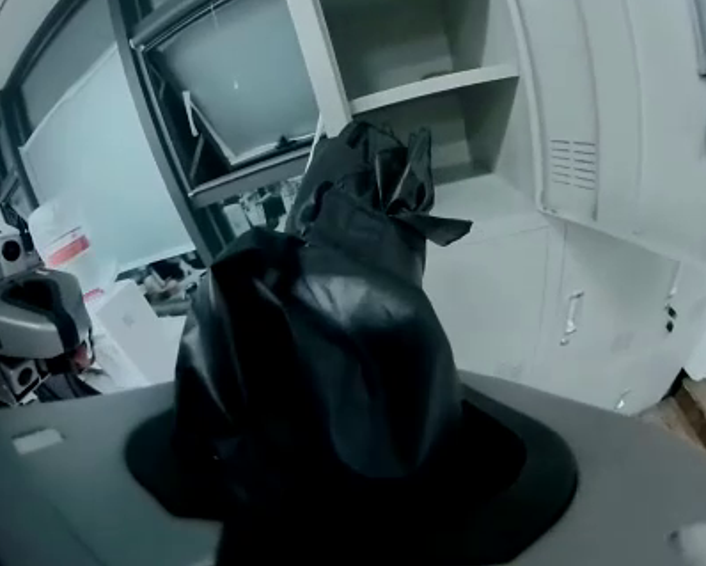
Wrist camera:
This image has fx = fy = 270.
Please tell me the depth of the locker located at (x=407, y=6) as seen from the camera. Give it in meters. Looks like 0.449 meters.
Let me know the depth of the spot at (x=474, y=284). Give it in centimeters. I'd estimate 41.5 centimeters.
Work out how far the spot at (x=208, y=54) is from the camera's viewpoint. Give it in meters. About 0.874 meters.
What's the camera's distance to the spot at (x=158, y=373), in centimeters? About 109.7 centimeters from the camera.
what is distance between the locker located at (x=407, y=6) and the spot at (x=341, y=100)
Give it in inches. About 19.8 inches apart.
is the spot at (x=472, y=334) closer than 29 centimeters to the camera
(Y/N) N
